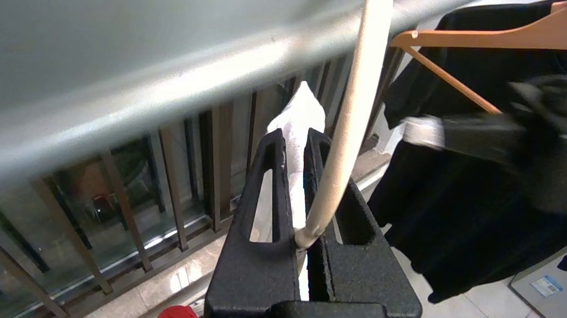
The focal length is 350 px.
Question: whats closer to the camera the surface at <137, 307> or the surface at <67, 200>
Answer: the surface at <67, 200>

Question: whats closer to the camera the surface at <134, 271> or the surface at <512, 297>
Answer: the surface at <134, 271>

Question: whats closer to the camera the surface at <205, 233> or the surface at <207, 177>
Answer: the surface at <207, 177>

